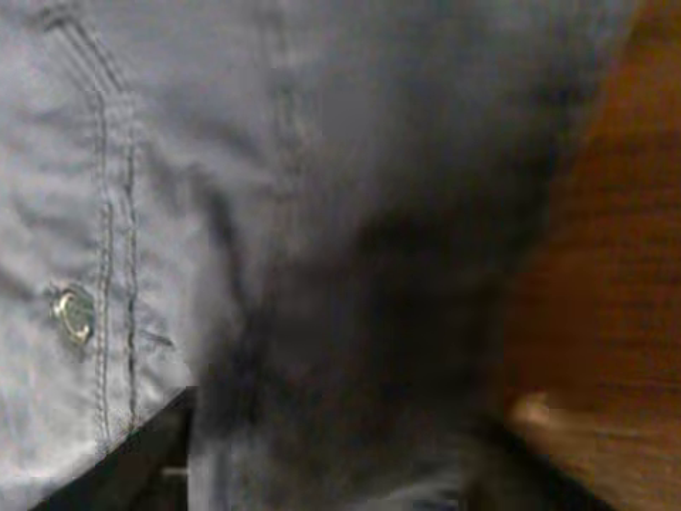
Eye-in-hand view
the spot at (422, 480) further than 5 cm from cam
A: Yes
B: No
A: Yes
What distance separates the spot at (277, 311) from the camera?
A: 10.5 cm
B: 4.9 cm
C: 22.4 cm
A: 10.5 cm
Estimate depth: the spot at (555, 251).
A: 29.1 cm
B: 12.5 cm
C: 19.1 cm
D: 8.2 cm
D: 8.2 cm
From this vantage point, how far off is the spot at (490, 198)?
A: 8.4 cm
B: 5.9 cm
A: 8.4 cm
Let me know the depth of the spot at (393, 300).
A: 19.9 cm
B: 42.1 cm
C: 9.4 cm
C: 9.4 cm
